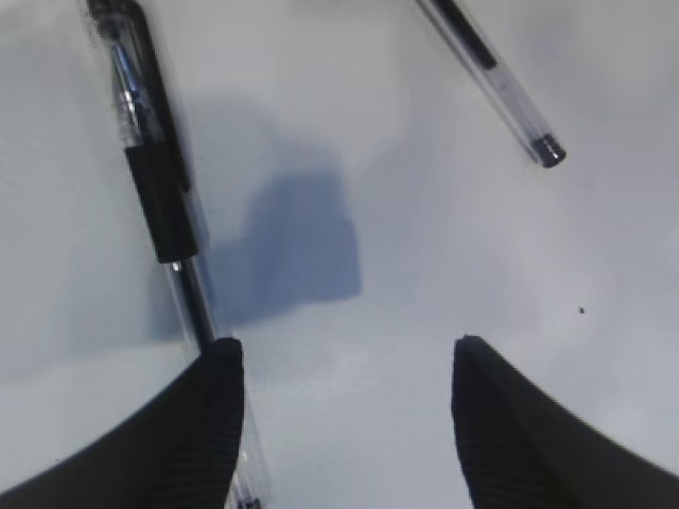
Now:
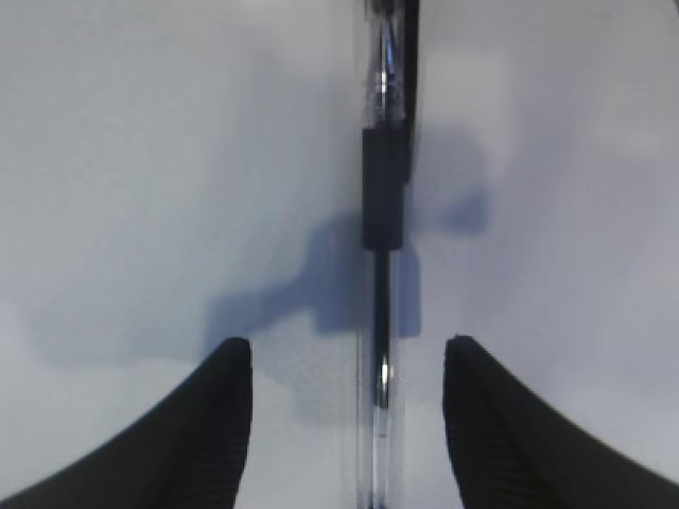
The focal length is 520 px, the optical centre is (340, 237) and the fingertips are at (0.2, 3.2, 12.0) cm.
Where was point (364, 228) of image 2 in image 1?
[155, 244]
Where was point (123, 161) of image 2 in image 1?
out of view
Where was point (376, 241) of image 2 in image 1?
[169, 253]
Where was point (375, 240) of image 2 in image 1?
[167, 253]
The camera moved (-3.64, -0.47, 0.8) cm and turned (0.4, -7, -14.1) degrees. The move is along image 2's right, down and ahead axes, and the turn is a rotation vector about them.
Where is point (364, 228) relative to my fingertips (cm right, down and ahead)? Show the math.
Match in image 1: (155, 244)
Lens distortion: small
With the camera's turn undone = (155, 244) rotated by (-0.4, 7, 14.1) degrees = (227, 211)
Shift in x = 227 − 364 = -137 px
Pixels from centre = 227 − 340 = -113 px
Depth = (focal length × move right − pixels from centre × move ahead) / shift = (520 × (-3.64) − (-113) × 0.8) / (-137) = (-1892.8 − (-90.4)) / (-137) = -1802.4 / (-137) = 13.2 cm
Right of the camera = (x − centre x) × depth / focal length = (364 − 340) × 13.2 / 520 = 0.6 cm
Down from the camera = (y − centre y) × depth / focal length = (228 − 237) × 13.2 / 520 = -0.2 cm
From the fingertips = (right, down, depth) − fingertips = (0.6, -0.2, 13.2) − (0.2, 3.2, 12.0) = (0.4, -3.4, 1.2) cm
If I closed now, would that point be between the fingertips? no
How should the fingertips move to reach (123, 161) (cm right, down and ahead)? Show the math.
Match in image 1: out of view, so can't triangulate
Depth by eye ≈ 12.3 cm
Right of the camera = (x − centre x) × depth / focal length = (123 − 340) × 12.3 / 520 = -5.1 cm
Down from the camera = (y − centre y) × depth / focal length = (161 − 237) × 12.3 / 520 = -1.8 cm
From the fingertips = (right, down, depth) − fingertips = (-5.1, -1.8, 12.3) − (0.2, 3.2, 12.0) = (-5.3, -5.0, 0.3) cm
If I closed now, would that point be between the fingertips? no
